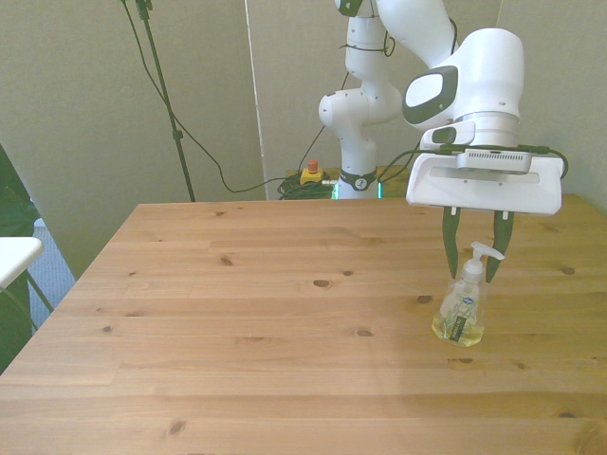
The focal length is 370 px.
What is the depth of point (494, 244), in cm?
50.4
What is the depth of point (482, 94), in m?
0.497
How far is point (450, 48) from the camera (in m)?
0.669
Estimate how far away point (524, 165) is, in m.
0.496
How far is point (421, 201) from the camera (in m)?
0.530
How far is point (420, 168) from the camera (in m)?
0.525
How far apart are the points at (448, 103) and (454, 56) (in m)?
0.075
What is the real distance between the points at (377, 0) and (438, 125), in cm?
28.5
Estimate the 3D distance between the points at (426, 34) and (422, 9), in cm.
4.3
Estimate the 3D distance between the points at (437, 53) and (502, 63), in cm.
22.3
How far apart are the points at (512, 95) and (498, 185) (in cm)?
11.9
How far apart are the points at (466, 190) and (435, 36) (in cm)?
33.2
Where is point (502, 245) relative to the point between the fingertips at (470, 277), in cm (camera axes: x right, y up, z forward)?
3.5, 4.4, -1.7
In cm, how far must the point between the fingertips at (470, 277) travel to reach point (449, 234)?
6.7
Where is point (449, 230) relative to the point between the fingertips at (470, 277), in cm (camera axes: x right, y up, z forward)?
-3.0, 6.5, 0.1
